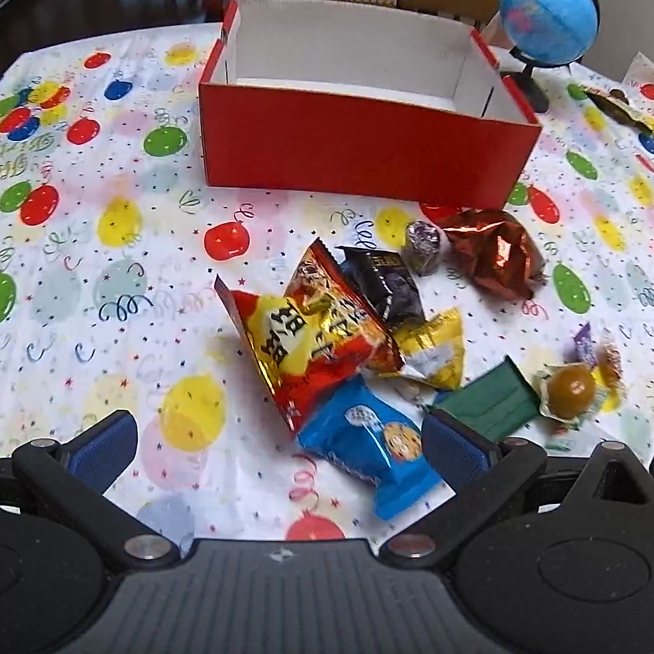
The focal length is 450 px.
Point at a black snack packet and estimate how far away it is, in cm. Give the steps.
Position in the image: (383, 279)
Endpoints: (362, 248), (416, 324)
Span in the image = sqrt((416 - 362)**2 + (324 - 248)**2) = 93 px
Real span ~ 6.5 cm
Distance from the camera = focal length * real span / span in the image = 450 * 6.5 / 93 = 31.5 cm
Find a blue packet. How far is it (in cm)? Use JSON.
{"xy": [356, 431], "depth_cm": 24.6}
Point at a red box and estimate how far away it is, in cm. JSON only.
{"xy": [339, 98], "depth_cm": 29.8}
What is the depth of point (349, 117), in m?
0.312
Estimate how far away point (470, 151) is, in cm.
32.9
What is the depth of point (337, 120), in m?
0.316
